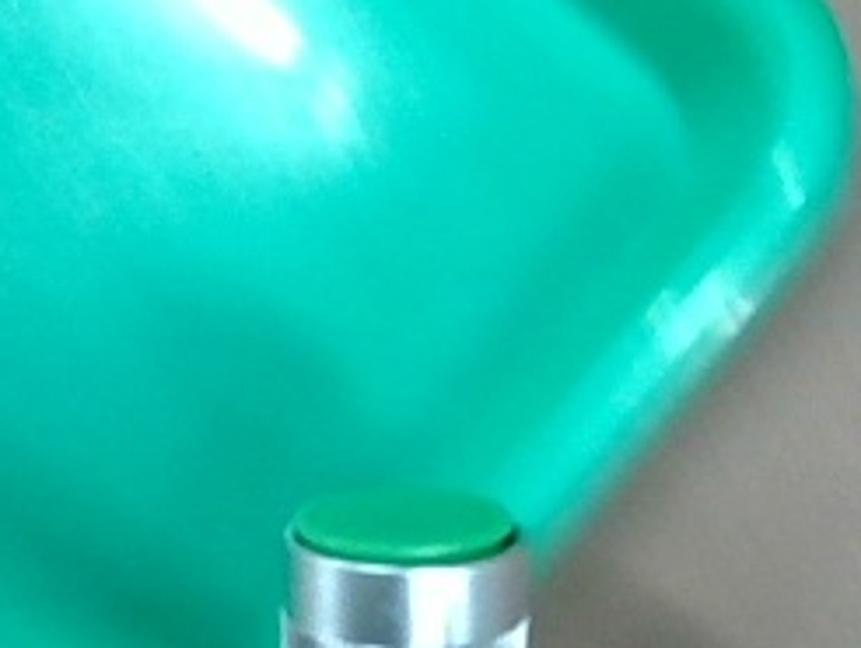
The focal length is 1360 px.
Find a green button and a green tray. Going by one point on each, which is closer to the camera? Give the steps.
Green button: at (379, 527), depth ≈ 14.6 cm
Green tray: at (5, 99), depth ≈ 21.9 cm
Depths: 14.6 < 21.9
Answer: green button
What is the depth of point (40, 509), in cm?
22.8
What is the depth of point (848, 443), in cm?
22.0
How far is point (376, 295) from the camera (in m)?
0.220
